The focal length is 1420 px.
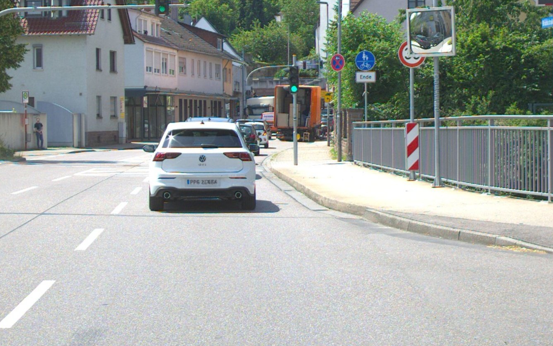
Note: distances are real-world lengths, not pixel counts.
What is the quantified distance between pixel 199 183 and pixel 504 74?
84.1 feet

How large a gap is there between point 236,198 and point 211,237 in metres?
5.11

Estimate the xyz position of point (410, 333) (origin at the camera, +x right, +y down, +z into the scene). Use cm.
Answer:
(96, 115, 1027)

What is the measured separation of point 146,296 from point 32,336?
2259 millimetres

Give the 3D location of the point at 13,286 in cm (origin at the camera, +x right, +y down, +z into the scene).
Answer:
(-244, 105, 1321)

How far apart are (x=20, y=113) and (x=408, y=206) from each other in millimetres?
52991

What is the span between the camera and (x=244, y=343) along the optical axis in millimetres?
9778

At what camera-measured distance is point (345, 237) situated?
698 inches

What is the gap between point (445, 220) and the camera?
18.7 meters

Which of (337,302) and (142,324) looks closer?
(142,324)

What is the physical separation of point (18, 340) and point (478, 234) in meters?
8.24

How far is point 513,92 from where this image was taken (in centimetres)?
4605

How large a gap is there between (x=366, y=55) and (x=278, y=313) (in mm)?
31426

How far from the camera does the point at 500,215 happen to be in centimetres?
1915

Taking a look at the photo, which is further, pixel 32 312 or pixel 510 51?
pixel 510 51

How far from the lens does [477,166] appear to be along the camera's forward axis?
2498 centimetres

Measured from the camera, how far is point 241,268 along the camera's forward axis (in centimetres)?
1448

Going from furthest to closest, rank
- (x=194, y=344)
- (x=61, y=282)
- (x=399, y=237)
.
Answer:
(x=399, y=237) > (x=61, y=282) > (x=194, y=344)

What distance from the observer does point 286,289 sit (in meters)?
12.7

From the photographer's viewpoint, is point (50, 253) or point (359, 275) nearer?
point (359, 275)

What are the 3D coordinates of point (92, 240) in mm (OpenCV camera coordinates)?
(-2294, 829, 17676)

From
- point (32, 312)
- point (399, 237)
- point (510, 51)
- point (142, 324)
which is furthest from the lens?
point (510, 51)

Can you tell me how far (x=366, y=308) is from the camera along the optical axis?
11541 millimetres
